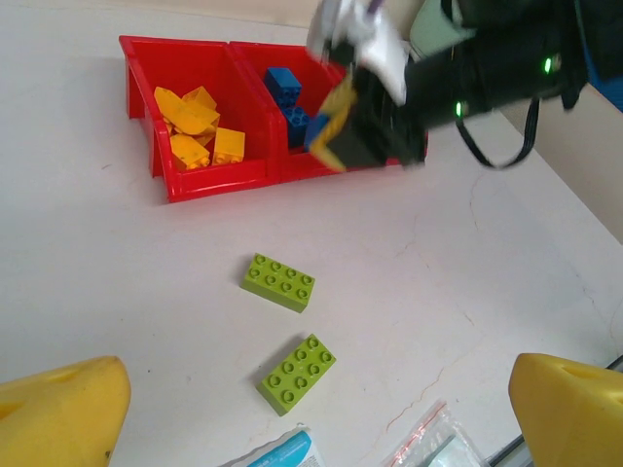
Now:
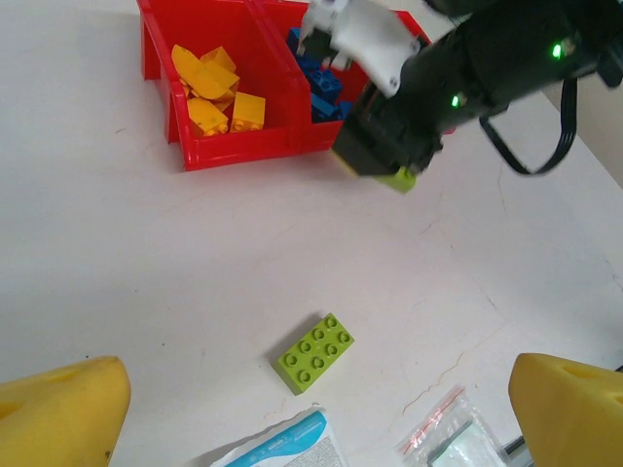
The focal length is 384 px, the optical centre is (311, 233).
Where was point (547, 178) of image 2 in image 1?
[516, 199]
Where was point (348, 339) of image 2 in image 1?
[330, 358]
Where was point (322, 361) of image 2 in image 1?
[305, 381]
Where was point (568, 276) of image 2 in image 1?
[540, 291]
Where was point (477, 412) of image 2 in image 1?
[459, 425]
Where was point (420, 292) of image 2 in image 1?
[398, 311]
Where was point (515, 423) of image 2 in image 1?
[500, 433]
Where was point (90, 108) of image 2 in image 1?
[76, 146]
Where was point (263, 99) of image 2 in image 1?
[242, 134]
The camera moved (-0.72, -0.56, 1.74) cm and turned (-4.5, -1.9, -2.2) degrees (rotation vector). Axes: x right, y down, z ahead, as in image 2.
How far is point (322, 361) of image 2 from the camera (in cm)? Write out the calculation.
Same point in image 1: (305, 381)
Lens distortion: small
Corrected for the turn = (305, 381) rotated by (4.5, 1.9, 2.2) degrees = (313, 347)
Disparity in y = 347 − 361 = -14 px
Pixels from centre = 347 − 233 = 114 px
Depth = (focal length × move down − pixels from centre × move ahead) / disparity = (384 × (-0.56) − 114 × 1.74) / (-14) = (-215.04 − 198.36) / (-14) = -413.4 / (-14) = 29.5 cm
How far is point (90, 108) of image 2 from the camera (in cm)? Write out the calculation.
Same point in image 1: (76, 146)
Lens distortion: small
Corrected for the turn = (76, 146) rotated by (4.5, 1.9, 2.2) degrees = (92, 107)
Disparity in x = 92 − 90 = 2 px, too small to triangulate
Depth ≈ 36.8 cm
